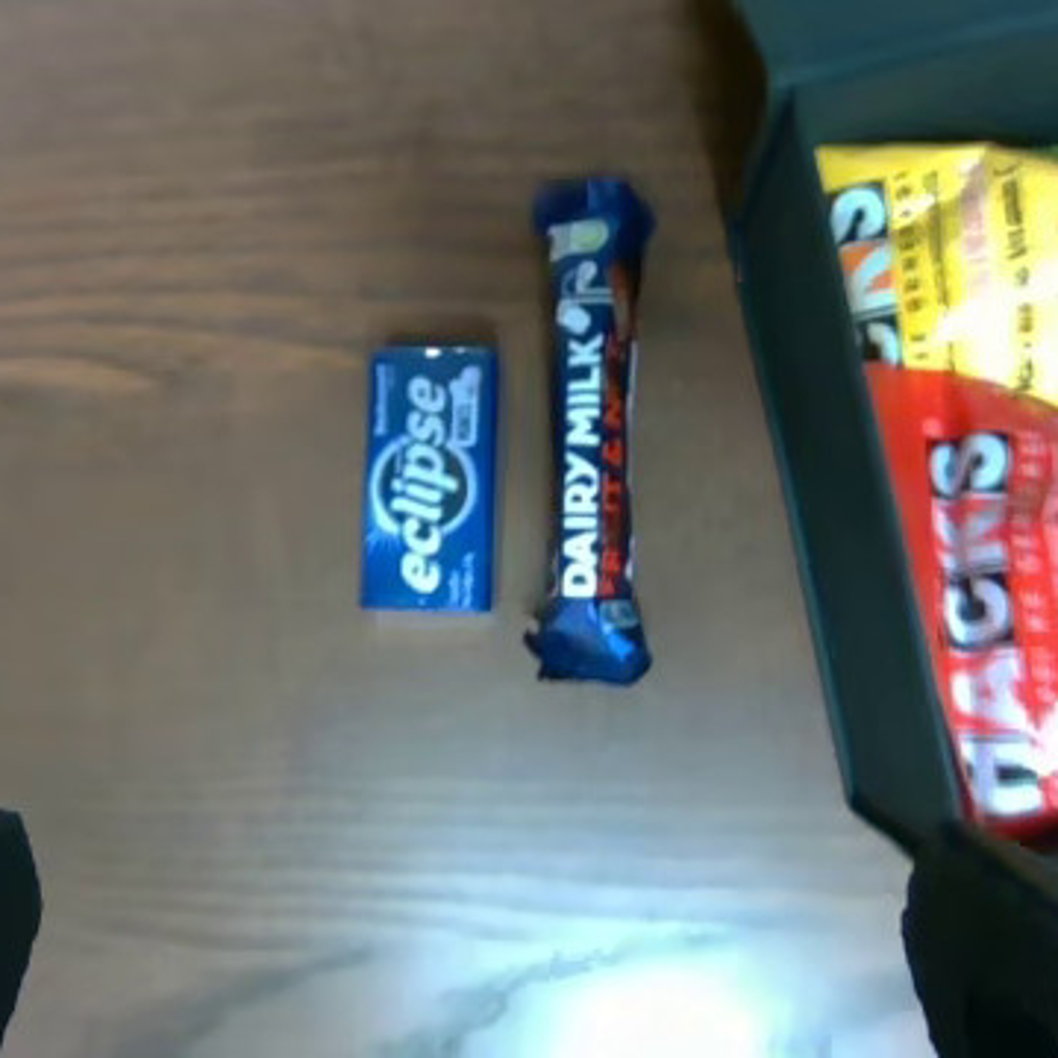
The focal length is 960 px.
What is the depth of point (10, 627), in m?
0.314
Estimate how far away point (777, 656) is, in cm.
28.4
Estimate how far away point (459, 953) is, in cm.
28.9
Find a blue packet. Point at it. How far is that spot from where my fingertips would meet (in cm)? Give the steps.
Where the fingertips would meet: pixel (452, 867), depth ≈ 9.5 cm
Blue packet: pixel (433, 380), depth ≈ 27.9 cm
Ahead = object depth - fingertip depth = 27.9 - 9.5 = 18.4 cm
Right of the fingertips ≈ -0.7 cm
Down from the fingertips ≈ -7.7 cm
Straight-line distance = sqrt(ahead^2 + right^2 + down^2) = sqrt(18.4^2 + (-0.7)^2 + (-7.7)^2) = 20.0 cm
